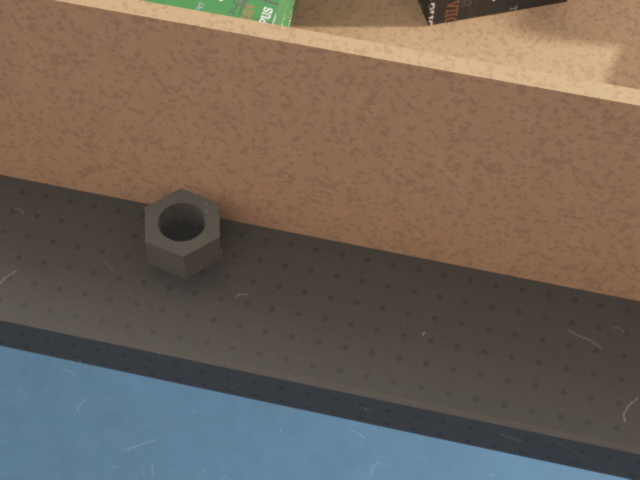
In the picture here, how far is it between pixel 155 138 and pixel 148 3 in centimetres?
7.2

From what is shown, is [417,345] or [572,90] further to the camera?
[417,345]

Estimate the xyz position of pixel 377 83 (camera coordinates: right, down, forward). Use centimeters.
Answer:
(2.2, -5.9, 47.1)

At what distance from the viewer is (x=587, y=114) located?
45.9 centimetres

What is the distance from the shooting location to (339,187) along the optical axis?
0.527 meters

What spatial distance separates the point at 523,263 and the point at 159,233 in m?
0.157

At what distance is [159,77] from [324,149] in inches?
2.84

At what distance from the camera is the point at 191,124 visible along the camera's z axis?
1.692 ft

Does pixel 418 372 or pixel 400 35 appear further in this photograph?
pixel 400 35

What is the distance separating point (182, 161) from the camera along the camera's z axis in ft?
1.764

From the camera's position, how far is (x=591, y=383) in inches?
20.45

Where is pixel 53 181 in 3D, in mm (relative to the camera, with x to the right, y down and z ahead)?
(-122, -27, 572)

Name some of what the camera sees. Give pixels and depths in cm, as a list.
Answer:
- nut (178, 215): 55.6 cm

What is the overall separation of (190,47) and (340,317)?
0.135 metres

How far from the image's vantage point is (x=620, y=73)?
617 millimetres

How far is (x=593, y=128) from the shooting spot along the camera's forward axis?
464 mm

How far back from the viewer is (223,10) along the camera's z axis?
537mm

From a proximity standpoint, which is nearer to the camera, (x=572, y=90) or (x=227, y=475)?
(x=572, y=90)
